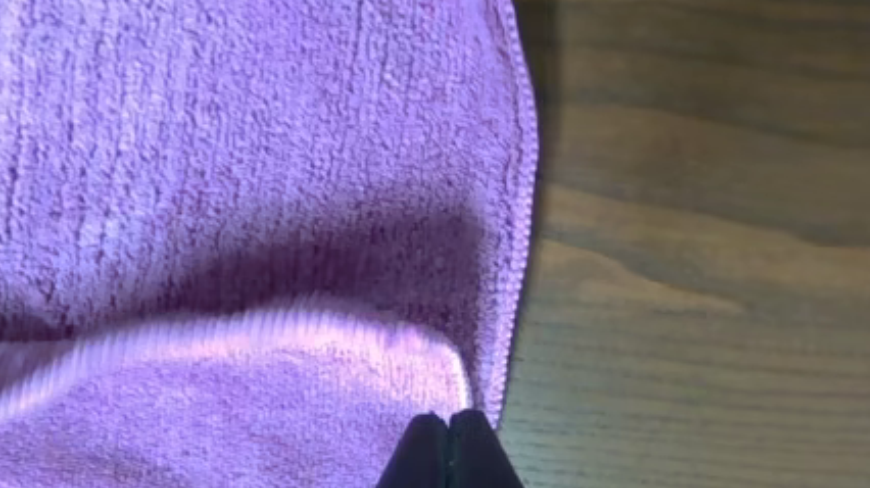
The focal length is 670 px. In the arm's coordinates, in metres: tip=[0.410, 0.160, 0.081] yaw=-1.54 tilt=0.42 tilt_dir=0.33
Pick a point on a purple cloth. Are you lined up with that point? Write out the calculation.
Purple cloth: at (166, 119)
Where the gripper would land: (482, 338)
Error right in the image: about -0.091 m
Error up in the image: about 0.061 m
Image right, in the arm's axes = (cos(yaw), sin(yaw)) = (cos(-1.54), sin(-1.54)) = (0.031, -1.000)
Image up, in the arm's axes = (-sin(yaw), cos(yaw)) = (1.000, 0.031)
Move = error right * image right + error up * image up = -0.091 * (0.031, -1.000) + 0.061 * (1.000, 0.031) = (0.058, 0.093) m
New position = tip + move = (0.410, 0.160) + (0.058, 0.093) = (0.468, 0.253) m
Distance to move = sqrt(0.058^2 + 0.093^2) = 0.110 m
Lined up (within 0.02 m)? 0.110 >= 0.02, so no
